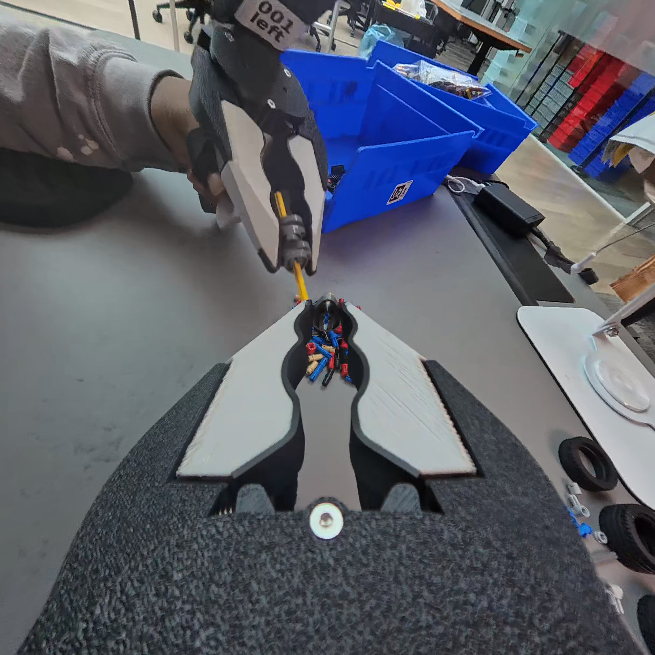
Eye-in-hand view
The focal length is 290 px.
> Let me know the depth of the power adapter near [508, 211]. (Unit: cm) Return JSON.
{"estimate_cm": 48.0}
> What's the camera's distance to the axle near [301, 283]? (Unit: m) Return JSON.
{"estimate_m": 0.184}
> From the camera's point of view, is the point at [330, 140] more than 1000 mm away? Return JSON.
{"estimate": false}
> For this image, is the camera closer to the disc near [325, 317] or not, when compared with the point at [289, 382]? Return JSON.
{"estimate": false}
